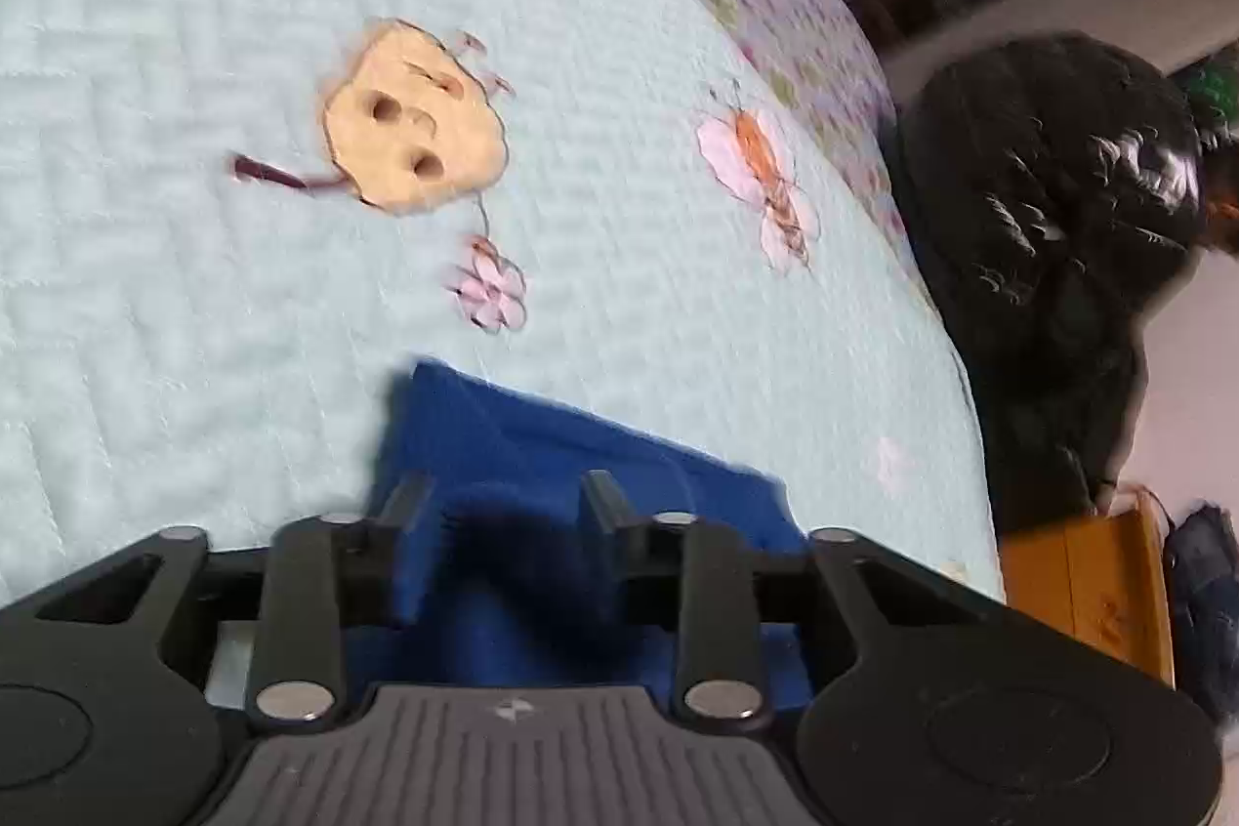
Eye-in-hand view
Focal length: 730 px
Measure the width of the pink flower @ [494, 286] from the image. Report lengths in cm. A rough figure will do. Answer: 3 centimetres.
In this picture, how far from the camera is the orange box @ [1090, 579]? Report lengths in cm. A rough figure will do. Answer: 92 centimetres.
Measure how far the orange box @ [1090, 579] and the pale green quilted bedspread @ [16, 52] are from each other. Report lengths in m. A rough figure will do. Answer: 1.48 metres.
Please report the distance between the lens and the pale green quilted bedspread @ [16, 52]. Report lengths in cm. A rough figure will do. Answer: 15 centimetres.
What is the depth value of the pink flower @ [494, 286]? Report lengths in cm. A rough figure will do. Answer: 26 centimetres.
